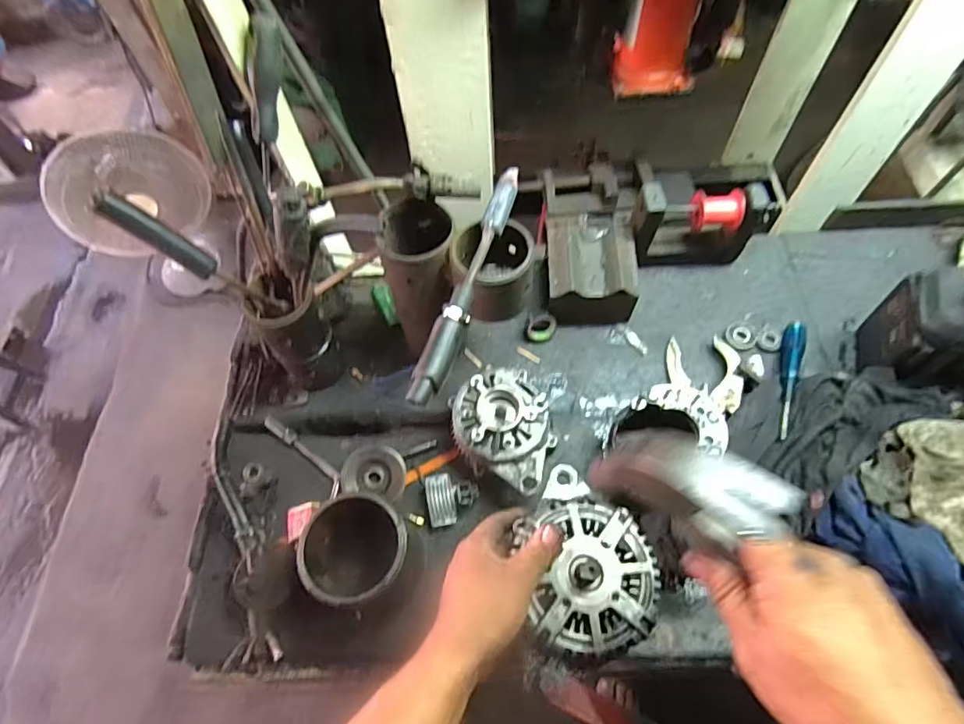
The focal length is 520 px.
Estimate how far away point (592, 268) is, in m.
0.698
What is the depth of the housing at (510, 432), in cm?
64.4
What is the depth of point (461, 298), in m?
0.497
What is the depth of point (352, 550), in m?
0.524
